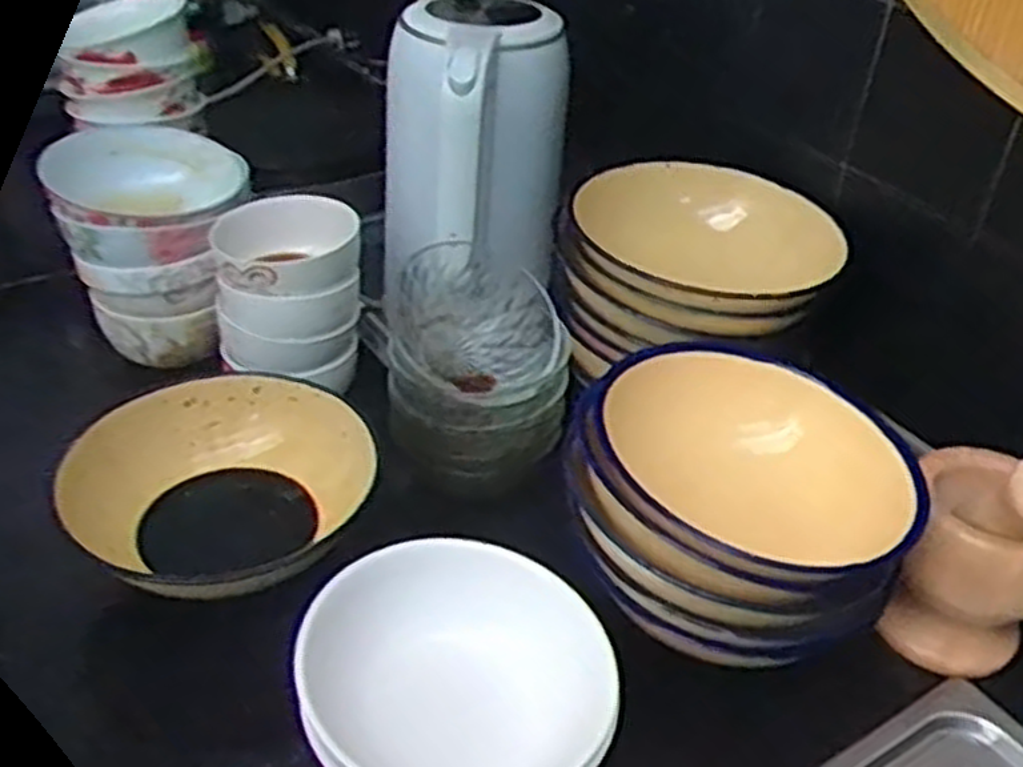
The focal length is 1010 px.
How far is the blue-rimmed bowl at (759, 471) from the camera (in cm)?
58.8
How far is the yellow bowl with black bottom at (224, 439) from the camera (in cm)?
64.4
